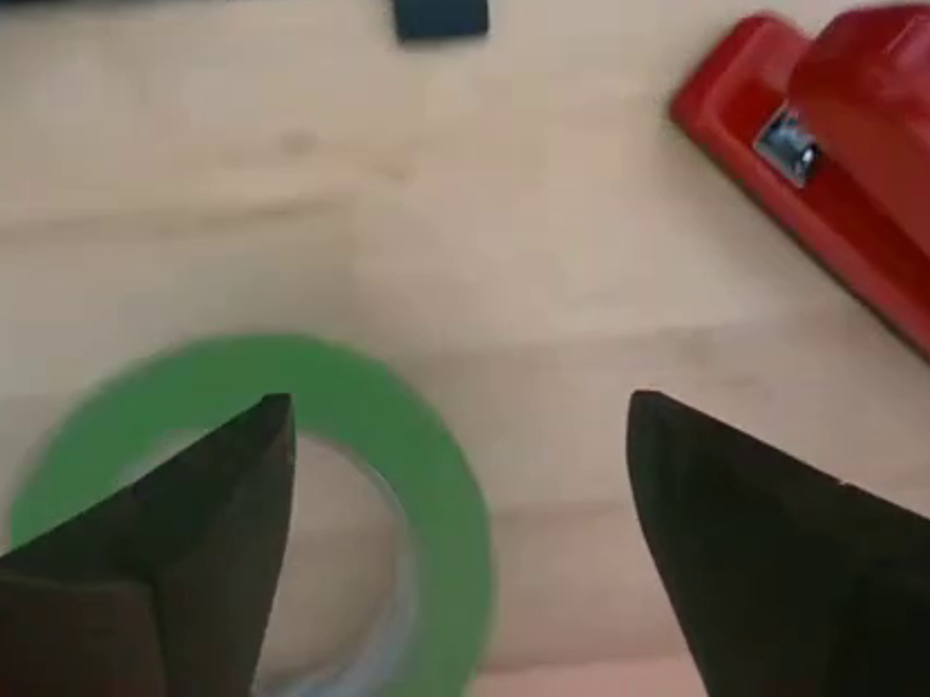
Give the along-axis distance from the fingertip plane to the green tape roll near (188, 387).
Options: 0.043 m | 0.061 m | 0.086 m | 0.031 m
0.061 m
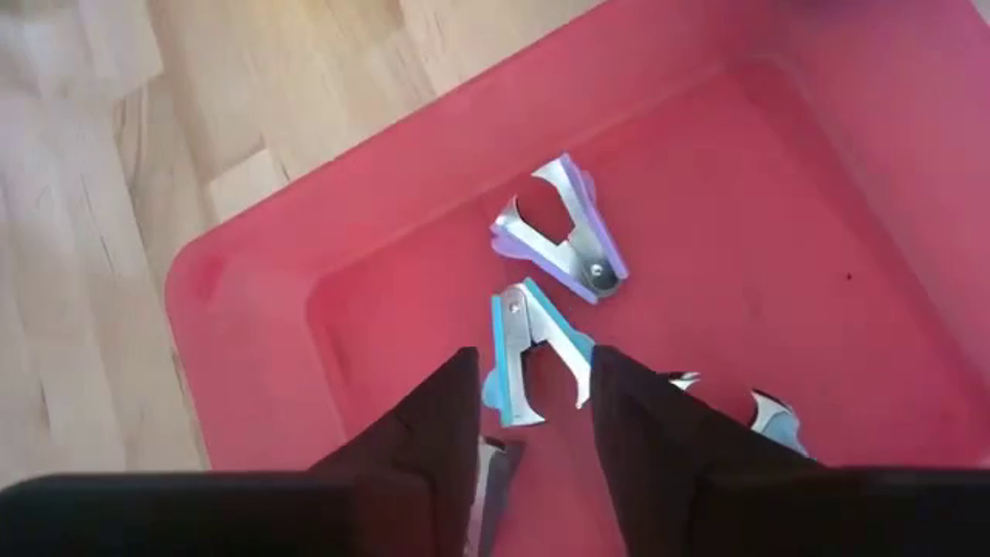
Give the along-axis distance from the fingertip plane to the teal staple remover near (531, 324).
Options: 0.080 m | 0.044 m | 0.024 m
0.080 m
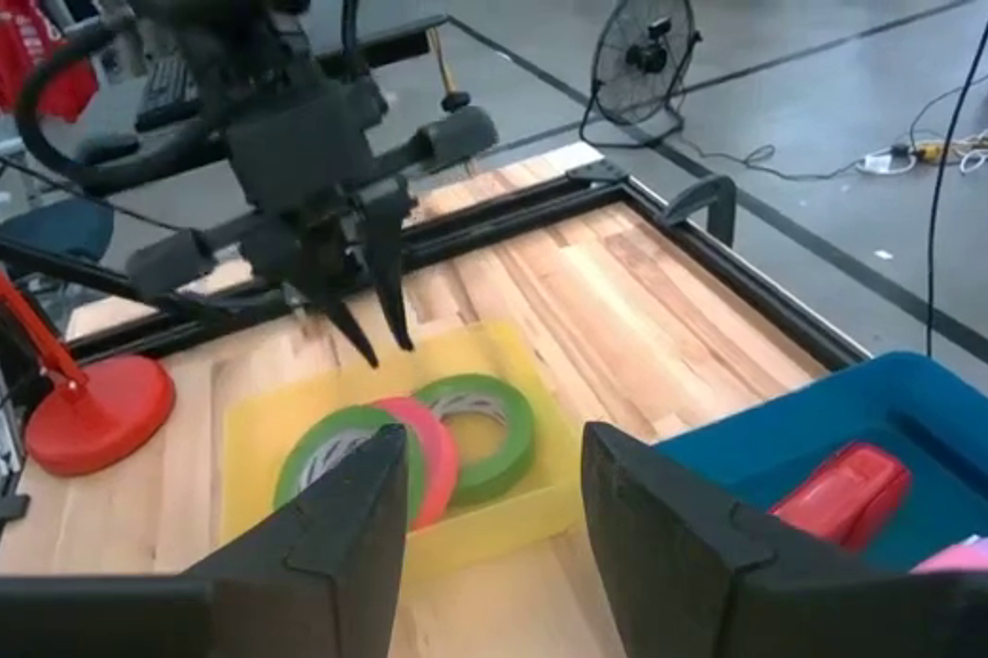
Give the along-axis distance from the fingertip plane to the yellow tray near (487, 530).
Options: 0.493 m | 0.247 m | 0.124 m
0.247 m
